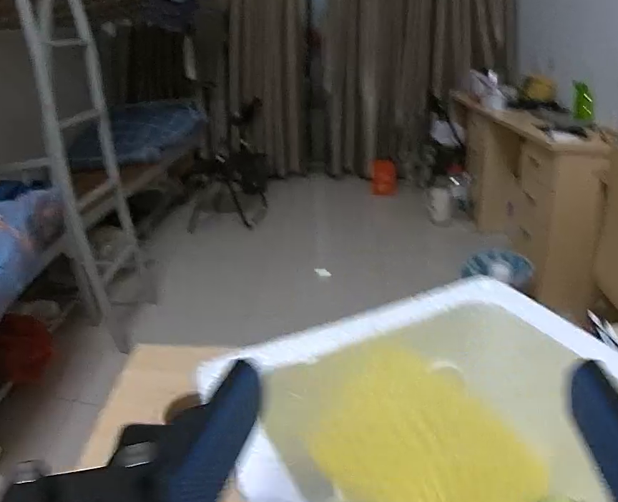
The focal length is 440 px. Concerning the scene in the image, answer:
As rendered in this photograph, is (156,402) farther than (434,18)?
No

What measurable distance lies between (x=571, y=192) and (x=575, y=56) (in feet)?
4.053

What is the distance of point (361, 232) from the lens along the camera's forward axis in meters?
2.529

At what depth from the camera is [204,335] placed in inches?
68.09

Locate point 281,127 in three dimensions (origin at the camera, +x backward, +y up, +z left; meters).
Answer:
(-3.429, 0.972, 0.244)

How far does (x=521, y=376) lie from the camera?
20.5 cm

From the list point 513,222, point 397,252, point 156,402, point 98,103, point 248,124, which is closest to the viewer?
point 156,402

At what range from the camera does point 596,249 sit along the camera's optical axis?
3.434 feet

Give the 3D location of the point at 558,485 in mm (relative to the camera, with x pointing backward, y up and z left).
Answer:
(-183, -129, -125)

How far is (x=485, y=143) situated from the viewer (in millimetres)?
2237

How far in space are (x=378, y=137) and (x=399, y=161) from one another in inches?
10.07

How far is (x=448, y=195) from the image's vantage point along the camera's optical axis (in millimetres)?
2545

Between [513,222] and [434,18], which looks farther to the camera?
[434,18]

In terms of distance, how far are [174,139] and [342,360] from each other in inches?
116.79

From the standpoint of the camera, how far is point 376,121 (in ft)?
10.805

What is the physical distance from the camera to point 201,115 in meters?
3.247

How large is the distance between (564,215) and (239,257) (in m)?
1.601

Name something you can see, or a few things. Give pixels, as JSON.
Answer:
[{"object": "yellow foam net", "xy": [433, 454]}]
